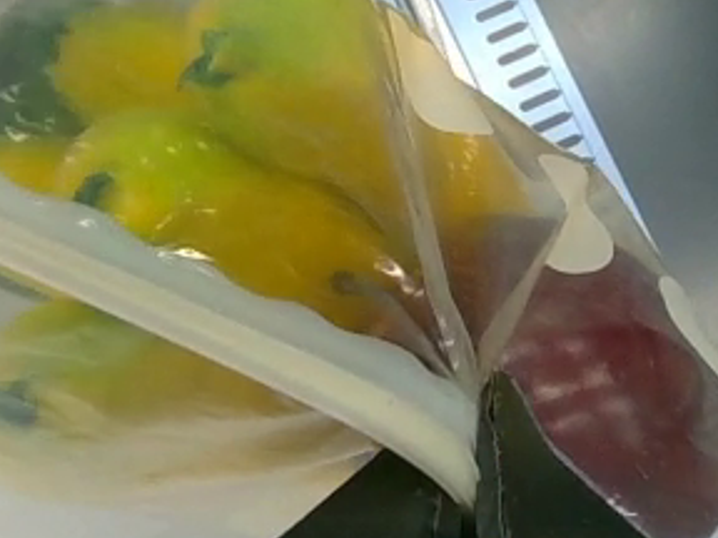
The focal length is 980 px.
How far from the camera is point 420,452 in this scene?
0.11 metres

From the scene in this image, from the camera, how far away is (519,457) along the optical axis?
10.6 centimetres

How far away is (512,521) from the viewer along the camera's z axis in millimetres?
87

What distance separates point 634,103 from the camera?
41.2cm

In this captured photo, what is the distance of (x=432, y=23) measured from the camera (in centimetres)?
42.2

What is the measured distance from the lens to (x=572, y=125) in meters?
0.41
